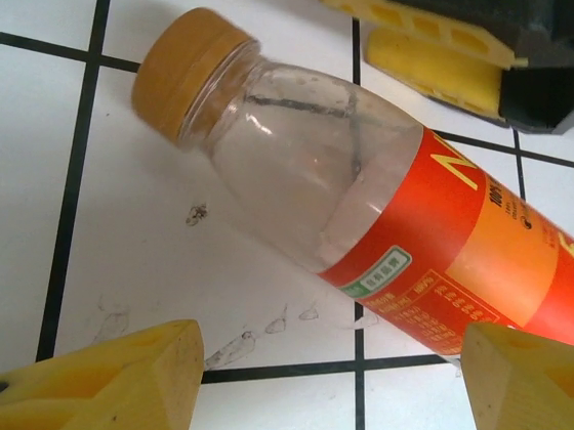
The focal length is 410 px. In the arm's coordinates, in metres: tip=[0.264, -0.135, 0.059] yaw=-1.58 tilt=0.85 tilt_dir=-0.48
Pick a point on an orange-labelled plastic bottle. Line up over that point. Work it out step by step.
Orange-labelled plastic bottle: at (359, 194)
Where the gripper would land: (261, 329)
Gap right in the picture ≈ 0.008 m
Gap up in the picture ≈ 0.037 m
Picture right, in the arm's axes = (cos(yaw), sin(yaw)) = (cos(-1.58), sin(-1.58)) = (-0.009, -1.000)
Picture up, in the arm's axes = (-sin(yaw), cos(yaw)) = (1.000, -0.009)
Move = gap right × picture right + gap up × picture up = 0.008 × (-0.009, -1.000) + 0.037 × (1.000, -0.009) = (0.037, -0.008) m
New position = tip + move = (0.264, -0.135) + (0.037, -0.008) = (0.301, -0.143) m
Distance to move = √(0.037² + (-0.008)²) = 0.038 m
Lined up before the move (within 0.02 m)? 0.038 ≥ 0.02, so no
